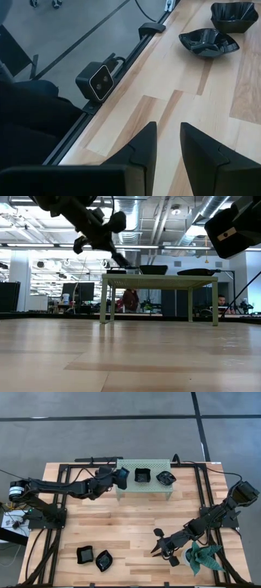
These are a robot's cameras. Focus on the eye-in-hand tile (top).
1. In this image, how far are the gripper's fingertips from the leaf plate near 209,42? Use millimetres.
The Euclidean distance from the gripper fingertips to the leaf plate near 209,42 is 274 millimetres.
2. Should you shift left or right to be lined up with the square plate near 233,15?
Relative to the end effector, the square plate near 233,15 falls on the right.
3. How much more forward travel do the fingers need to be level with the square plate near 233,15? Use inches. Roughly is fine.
The axial distance from the jaws to the square plate near 233,15 is 13 inches.
